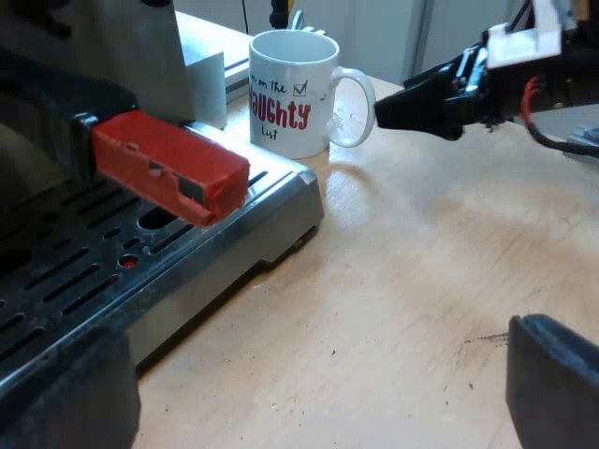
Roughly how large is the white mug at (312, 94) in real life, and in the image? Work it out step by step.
Actual span ≈ 11.3 cm
Opposite edges: (250, 94), (374, 94)
Apparent span = 374 - 250 = 124 px
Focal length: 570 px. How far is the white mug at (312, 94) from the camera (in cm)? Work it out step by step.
Depth = focal length * actual span / apparent span = 570 * 11.3 / 124 = 51.9 cm
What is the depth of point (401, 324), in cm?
38.2
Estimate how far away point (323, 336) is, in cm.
36.8
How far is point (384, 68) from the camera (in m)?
1.467
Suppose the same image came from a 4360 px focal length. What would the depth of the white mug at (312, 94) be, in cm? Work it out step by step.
Depth = focal length * actual span / apparent span = 4360 * 11.3 / 124 = 397.3 cm
